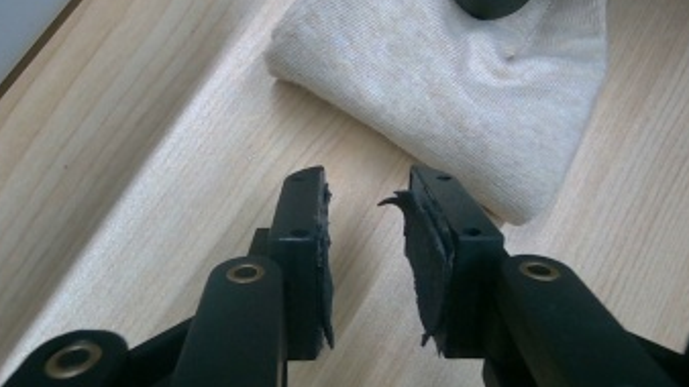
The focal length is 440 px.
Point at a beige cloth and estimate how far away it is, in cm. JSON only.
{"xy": [455, 80], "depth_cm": 11.9}
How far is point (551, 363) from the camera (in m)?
0.055
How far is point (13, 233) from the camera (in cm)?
12.0
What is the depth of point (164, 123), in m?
0.129
